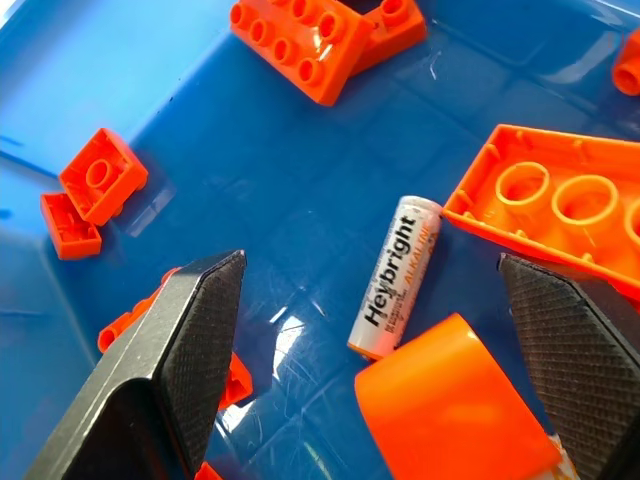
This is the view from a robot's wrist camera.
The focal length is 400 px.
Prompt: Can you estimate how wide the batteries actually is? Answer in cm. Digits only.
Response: 1.4

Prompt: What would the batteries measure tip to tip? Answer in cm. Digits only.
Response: 5.2

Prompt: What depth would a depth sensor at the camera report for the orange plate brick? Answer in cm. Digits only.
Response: 10.3

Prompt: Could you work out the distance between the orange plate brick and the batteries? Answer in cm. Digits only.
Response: 4.9

